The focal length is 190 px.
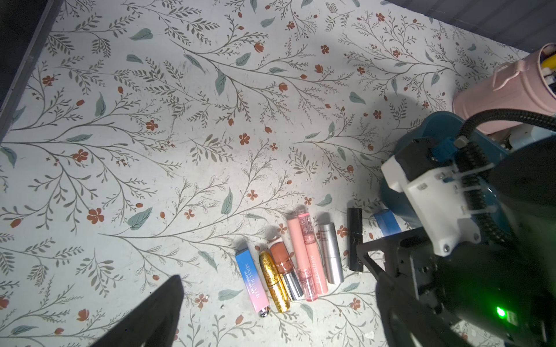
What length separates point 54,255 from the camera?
22.8 centimetres

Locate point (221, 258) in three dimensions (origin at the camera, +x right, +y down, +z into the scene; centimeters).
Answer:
(-7.5, 10.6, 26.0)

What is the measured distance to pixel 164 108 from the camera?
0.279m

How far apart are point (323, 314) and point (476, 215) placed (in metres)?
0.215

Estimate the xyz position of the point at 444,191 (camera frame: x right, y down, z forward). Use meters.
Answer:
(0.143, 0.014, 0.167)

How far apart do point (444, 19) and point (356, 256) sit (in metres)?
0.501

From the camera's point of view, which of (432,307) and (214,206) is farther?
(214,206)

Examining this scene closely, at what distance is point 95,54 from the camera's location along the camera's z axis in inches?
10.77

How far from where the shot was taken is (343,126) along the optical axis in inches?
12.85

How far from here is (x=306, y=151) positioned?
1.009 ft

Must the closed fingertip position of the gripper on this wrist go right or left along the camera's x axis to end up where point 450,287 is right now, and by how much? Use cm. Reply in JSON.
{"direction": "right", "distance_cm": 13.3}

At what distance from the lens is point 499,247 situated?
0.469 feet

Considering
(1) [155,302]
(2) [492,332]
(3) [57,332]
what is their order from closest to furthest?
(1) [155,302]
(2) [492,332]
(3) [57,332]

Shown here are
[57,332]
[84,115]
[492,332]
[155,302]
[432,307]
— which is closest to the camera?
[155,302]

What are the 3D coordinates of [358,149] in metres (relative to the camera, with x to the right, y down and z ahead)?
(0.134, -0.036, 0.324)

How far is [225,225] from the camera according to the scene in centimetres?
26.8

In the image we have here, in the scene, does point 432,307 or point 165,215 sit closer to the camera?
point 432,307

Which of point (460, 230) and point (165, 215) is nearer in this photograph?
point (460, 230)

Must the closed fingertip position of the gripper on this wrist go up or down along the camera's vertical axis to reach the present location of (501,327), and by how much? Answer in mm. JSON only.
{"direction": "down", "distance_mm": 42}

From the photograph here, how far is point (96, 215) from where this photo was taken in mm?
242

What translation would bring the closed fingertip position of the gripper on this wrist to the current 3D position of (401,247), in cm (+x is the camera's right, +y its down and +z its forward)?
(10.3, 0.8, 6.8)

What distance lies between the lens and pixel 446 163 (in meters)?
0.169

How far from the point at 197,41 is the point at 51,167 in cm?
25.0

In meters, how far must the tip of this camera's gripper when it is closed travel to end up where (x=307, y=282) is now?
0.192

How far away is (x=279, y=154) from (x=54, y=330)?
326 mm

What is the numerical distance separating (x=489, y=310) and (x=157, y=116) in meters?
0.377

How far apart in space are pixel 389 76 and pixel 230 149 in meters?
0.316
